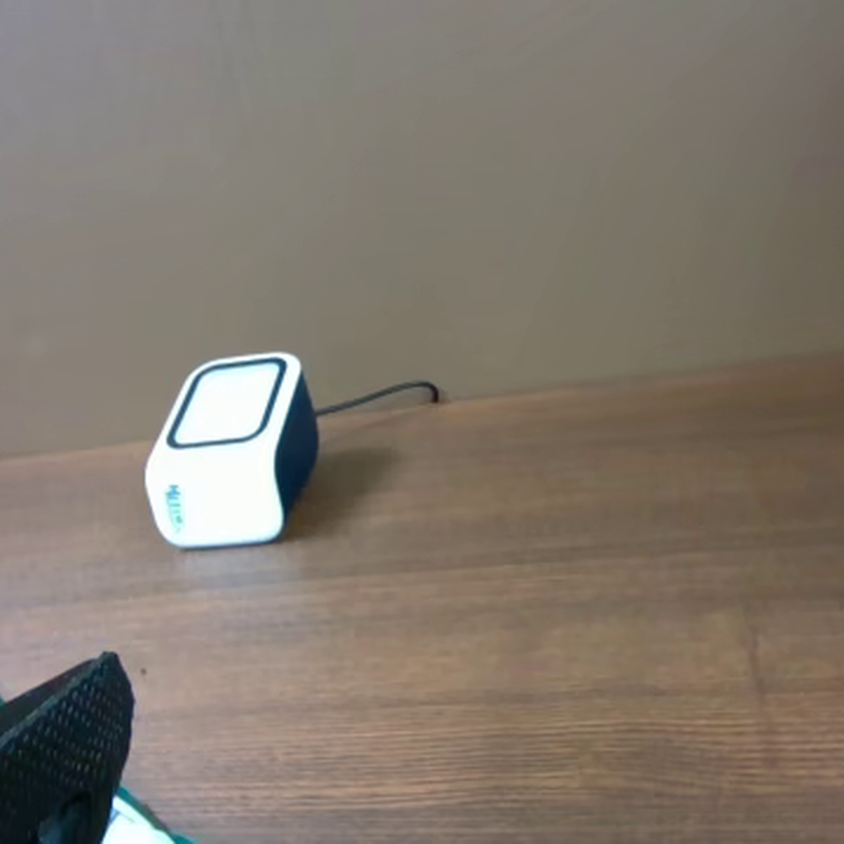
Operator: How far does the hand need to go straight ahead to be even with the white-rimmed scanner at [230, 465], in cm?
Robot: 34.7 centimetres along the approach axis.
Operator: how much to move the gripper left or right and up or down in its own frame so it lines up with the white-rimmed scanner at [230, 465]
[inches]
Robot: Move the gripper 6.6 inches left and 6.0 inches down.
